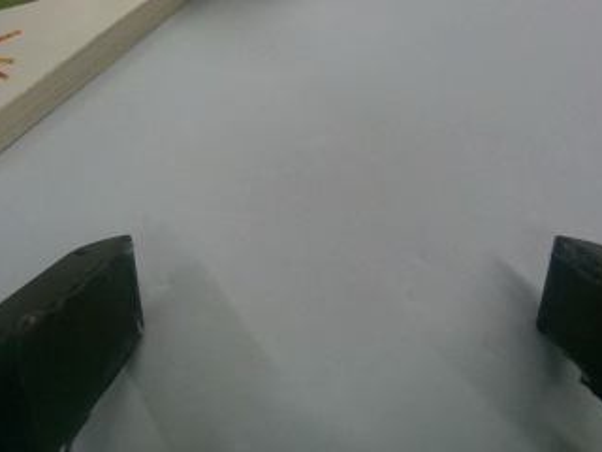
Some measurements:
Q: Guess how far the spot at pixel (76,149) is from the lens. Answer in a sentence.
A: The spot at pixel (76,149) appears at a camera distance of 119mm.
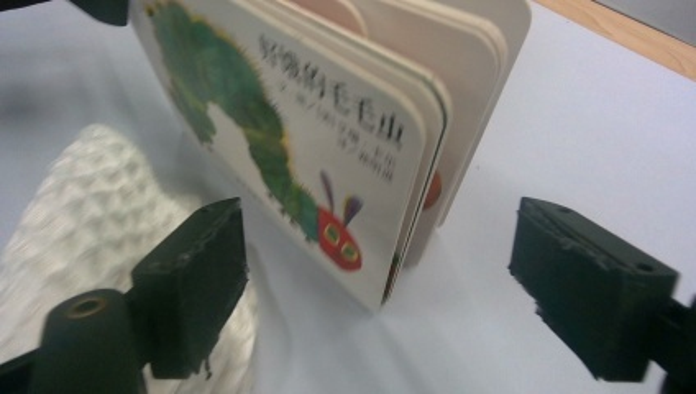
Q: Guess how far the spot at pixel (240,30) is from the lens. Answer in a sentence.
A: The spot at pixel (240,30) appears at a camera distance of 110mm.
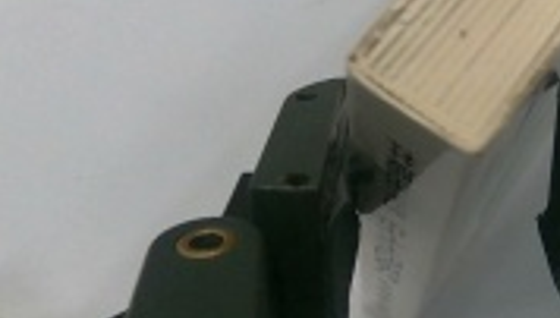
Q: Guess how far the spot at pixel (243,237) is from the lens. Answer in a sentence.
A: The spot at pixel (243,237) appears at a camera distance of 78mm.
